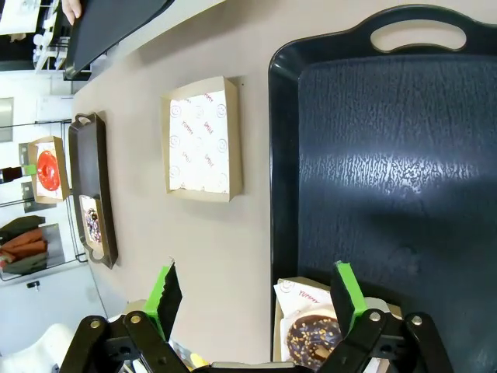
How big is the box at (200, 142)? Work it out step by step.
Physical span ≈ 15.6 cm
Opposite edges: (197, 82), (204, 200)
Span in the image = √((204 - 197)² + (200 - 82)²) = 118 px
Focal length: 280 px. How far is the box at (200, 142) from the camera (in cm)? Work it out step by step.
Depth = focal length × physical span / span in the image = 280 × 15.6 / 118 = 37.0 cm
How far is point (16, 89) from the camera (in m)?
2.758
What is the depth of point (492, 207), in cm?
16.7
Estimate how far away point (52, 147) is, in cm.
47.8
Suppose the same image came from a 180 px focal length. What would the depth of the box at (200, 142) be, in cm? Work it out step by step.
Depth = focal length × physical span / span in the image = 180 × 15.6 / 118 = 23.8 cm
